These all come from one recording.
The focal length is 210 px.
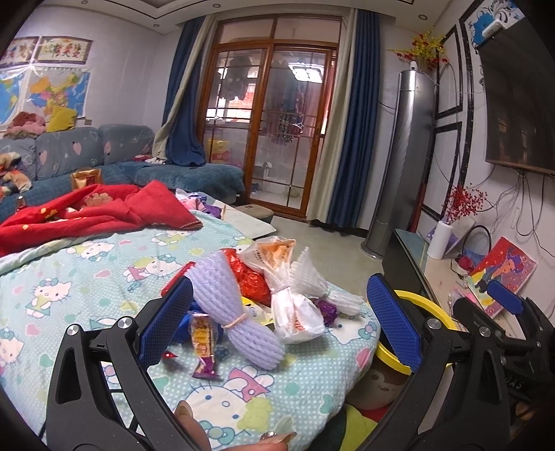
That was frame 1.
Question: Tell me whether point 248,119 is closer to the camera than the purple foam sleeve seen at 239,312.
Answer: no

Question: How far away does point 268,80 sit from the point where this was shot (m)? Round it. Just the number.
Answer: 2.2

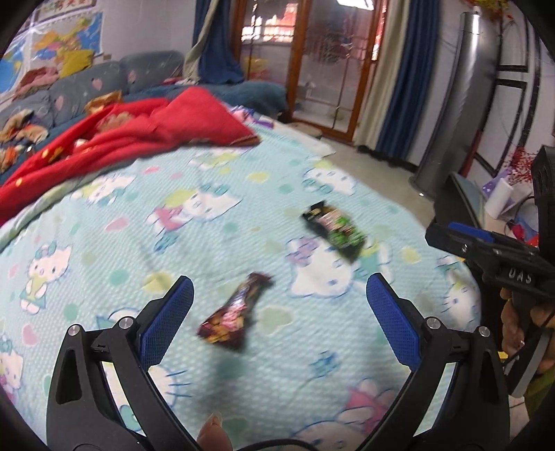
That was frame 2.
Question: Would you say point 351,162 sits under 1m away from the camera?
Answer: no

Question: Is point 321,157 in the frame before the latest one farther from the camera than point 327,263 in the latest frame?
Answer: yes

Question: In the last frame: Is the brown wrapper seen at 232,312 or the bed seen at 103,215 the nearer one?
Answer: brown wrapper

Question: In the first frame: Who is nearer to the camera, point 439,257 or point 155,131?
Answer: point 439,257

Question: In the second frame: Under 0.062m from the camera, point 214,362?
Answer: no

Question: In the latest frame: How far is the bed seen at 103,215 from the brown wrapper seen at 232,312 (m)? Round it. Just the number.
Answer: 0.2

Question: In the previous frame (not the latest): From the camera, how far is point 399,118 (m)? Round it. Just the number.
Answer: 1.5

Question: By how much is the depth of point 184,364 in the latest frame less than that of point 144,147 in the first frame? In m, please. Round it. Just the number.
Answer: 2.3

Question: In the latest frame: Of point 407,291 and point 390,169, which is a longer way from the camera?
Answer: point 390,169

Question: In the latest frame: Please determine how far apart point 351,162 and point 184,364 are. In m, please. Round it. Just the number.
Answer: 1.9

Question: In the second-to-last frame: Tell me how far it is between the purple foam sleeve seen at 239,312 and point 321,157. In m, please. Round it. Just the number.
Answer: 2.0

